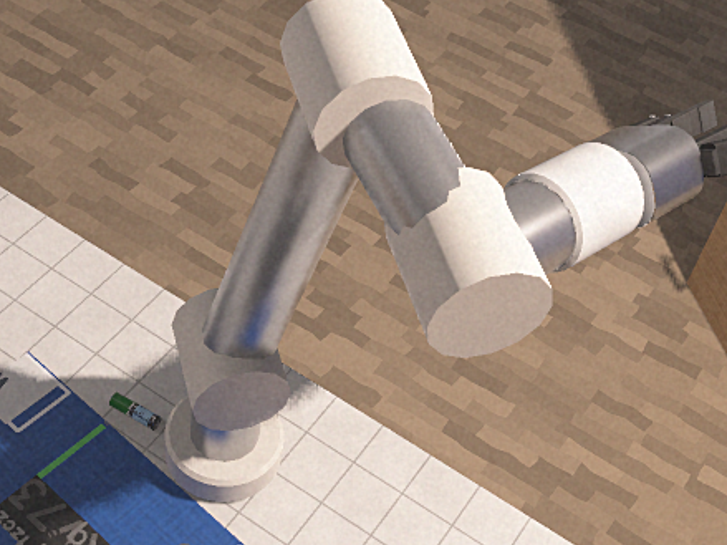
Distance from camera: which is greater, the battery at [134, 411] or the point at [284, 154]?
The battery at [134, 411].
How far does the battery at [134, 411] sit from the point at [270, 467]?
About 5.6 inches.
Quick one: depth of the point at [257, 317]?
About 37.8 inches.
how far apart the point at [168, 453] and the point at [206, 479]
About 1.8 inches.
